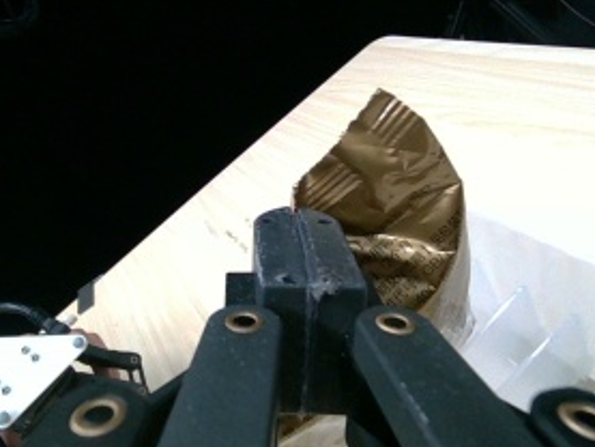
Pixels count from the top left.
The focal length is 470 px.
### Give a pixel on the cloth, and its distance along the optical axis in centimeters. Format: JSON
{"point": null, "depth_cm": null}

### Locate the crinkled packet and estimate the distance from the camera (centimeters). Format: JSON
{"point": [387, 188], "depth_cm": 12.6}

